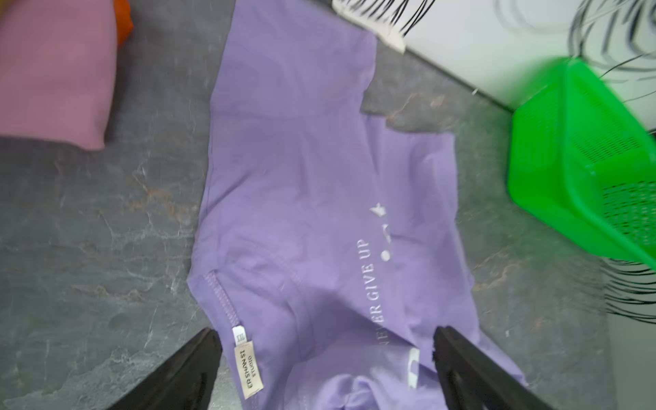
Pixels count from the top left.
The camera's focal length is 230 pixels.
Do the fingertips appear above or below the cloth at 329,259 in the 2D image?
Below.
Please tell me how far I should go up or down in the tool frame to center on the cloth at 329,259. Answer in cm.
Down: 8 centimeters.
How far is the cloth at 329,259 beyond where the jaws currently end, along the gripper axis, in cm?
15 centimeters.
